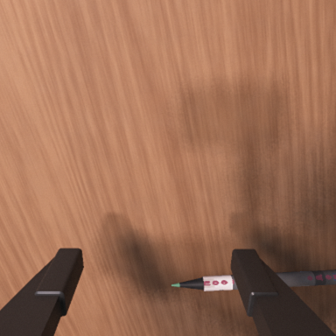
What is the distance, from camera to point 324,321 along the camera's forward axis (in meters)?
0.20

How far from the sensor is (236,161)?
0.15 metres

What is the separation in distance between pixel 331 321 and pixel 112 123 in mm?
199

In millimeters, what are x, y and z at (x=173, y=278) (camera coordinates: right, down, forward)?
(3, 70, 177)

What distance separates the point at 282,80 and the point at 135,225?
110 mm

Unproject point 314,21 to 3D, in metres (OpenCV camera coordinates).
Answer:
(0.067, -0.067, 0.130)

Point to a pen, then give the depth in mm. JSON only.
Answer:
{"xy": [293, 279], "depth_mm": 172}

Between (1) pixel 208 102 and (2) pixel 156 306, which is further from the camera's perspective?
(2) pixel 156 306

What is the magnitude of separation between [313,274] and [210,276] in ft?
0.21

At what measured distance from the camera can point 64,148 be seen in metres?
0.14

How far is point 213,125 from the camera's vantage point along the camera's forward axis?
0.474 feet

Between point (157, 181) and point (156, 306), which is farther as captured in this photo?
point (156, 306)

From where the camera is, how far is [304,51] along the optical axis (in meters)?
0.13

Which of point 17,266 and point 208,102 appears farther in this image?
point 17,266

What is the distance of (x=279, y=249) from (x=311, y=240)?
0.066 ft

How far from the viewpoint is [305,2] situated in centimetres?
12.7

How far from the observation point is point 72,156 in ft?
0.48

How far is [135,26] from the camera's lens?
0.13 meters
